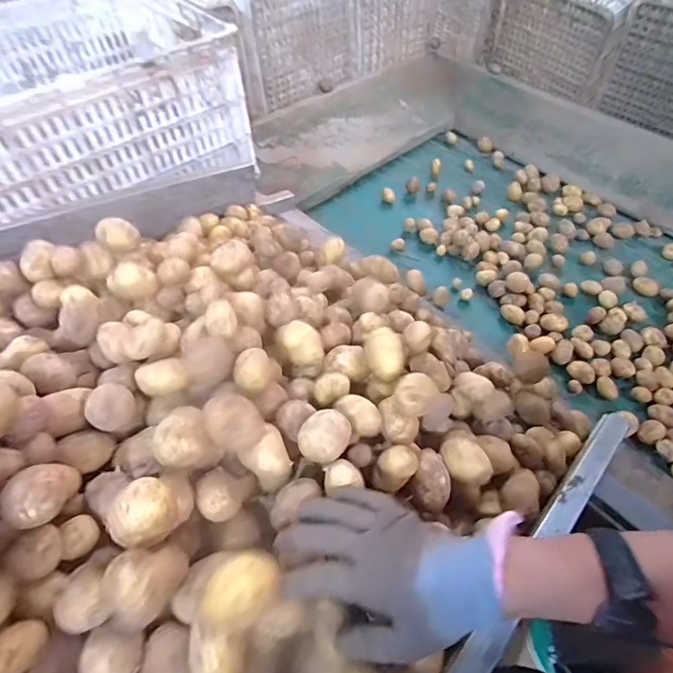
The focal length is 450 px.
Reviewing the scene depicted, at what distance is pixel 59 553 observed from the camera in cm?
38.6

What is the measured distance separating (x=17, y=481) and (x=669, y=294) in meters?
1.196

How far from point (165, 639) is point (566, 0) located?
4.853 ft

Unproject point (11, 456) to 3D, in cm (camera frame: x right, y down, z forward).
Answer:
(-26.3, 9.6, 40.8)

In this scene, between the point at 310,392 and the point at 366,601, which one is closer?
the point at 366,601

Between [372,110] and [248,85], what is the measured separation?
35.9 cm

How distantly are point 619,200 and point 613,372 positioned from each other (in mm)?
663

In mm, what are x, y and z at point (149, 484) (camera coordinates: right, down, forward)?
(-144, 114, 383)

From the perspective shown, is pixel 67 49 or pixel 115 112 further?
pixel 67 49

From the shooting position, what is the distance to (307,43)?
3.901 ft

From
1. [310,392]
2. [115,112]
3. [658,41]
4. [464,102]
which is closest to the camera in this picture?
[310,392]

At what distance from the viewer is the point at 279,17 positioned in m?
1.097

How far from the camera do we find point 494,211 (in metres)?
1.175

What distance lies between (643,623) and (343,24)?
4.714ft

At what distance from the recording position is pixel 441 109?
1.373 metres

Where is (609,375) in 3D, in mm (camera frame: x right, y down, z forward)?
(553, 77, 880)

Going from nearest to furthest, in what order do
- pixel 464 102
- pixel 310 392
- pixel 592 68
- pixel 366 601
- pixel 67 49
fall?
pixel 366 601
pixel 310 392
pixel 67 49
pixel 592 68
pixel 464 102

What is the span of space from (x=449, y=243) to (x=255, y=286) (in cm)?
63.1

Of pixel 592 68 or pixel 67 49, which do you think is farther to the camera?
pixel 592 68

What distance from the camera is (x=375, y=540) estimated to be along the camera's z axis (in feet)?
1.154

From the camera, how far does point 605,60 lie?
1.117 metres

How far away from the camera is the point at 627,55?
3.537ft

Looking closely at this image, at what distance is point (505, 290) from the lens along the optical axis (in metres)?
0.992
